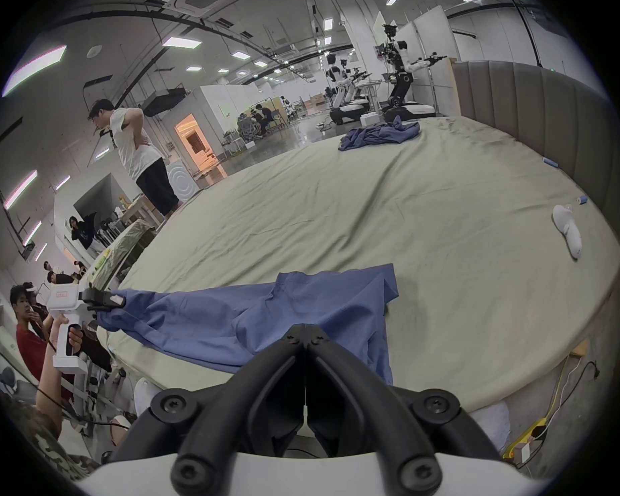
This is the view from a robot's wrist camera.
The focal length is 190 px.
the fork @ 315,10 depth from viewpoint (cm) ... no fork in this image
pixel of the bed ... 368,206
